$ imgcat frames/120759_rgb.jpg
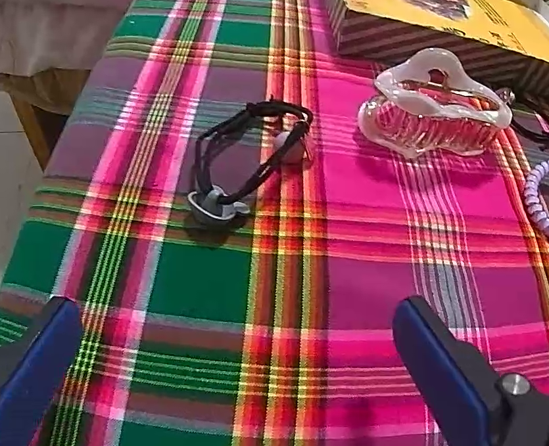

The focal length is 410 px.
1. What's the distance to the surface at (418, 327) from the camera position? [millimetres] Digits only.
103
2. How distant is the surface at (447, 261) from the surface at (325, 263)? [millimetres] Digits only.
59
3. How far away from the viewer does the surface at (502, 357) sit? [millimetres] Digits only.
148
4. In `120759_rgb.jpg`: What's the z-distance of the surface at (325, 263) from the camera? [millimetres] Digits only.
166
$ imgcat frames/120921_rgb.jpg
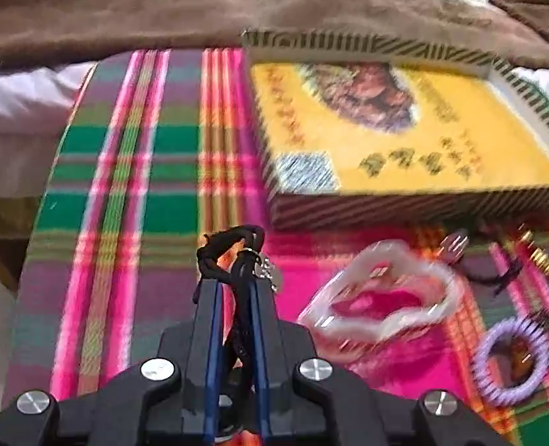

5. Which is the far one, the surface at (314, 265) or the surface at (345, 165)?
surface at (345, 165)
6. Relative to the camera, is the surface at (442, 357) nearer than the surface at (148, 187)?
Yep.
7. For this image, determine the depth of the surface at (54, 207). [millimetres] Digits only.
246
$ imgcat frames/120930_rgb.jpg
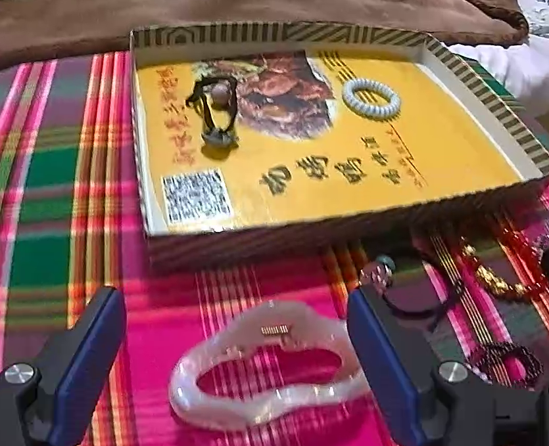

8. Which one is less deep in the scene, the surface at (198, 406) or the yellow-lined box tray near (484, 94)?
surface at (198, 406)
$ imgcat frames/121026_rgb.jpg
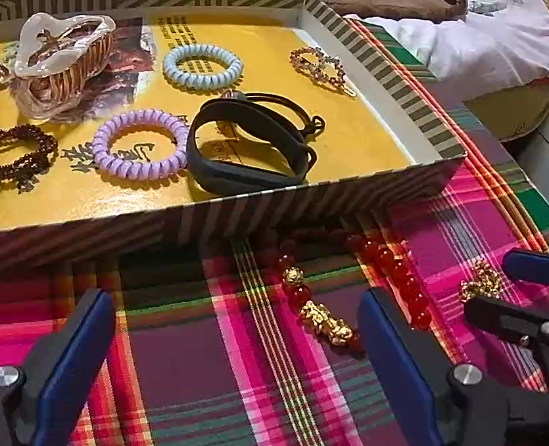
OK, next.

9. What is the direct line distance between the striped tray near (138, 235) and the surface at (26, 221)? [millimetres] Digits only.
61
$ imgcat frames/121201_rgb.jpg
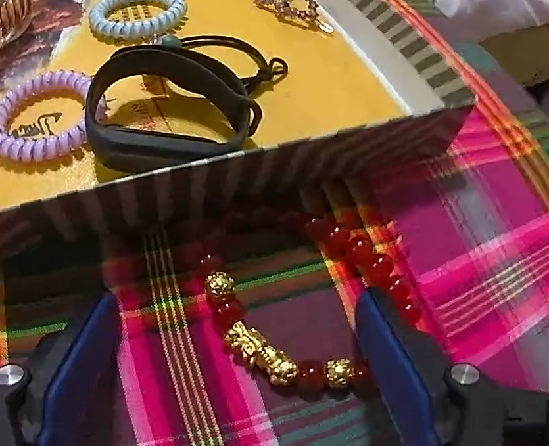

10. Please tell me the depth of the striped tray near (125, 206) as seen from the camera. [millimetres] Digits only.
117
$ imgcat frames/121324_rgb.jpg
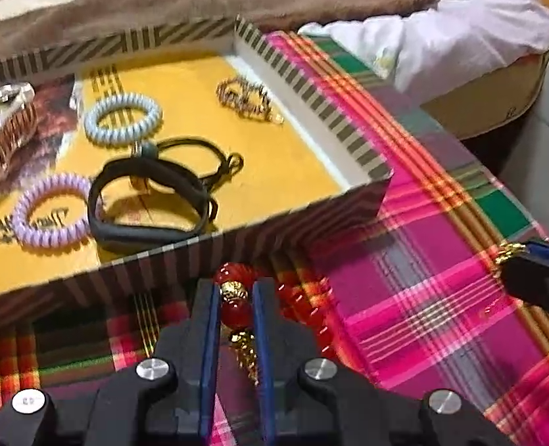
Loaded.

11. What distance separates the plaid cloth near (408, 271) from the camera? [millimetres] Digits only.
213
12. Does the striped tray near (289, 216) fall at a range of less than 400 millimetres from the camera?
Yep.
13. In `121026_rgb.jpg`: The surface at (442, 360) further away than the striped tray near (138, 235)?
Nope.
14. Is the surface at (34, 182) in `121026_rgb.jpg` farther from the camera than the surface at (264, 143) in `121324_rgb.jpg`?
Nope.
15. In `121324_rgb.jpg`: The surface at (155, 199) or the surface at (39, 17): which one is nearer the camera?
surface at (155, 199)
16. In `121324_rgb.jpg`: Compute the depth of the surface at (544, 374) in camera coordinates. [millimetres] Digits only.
174
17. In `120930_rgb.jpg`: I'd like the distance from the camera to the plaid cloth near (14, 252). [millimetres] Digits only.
200
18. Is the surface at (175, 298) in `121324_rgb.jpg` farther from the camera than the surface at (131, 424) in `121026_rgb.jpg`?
Yep.
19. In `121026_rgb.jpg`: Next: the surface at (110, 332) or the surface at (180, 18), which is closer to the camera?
surface at (110, 332)
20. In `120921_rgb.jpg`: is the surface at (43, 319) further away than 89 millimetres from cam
Yep.
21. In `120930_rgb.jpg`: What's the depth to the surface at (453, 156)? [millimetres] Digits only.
316
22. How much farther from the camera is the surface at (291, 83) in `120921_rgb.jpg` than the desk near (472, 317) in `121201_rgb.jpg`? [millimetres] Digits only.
232
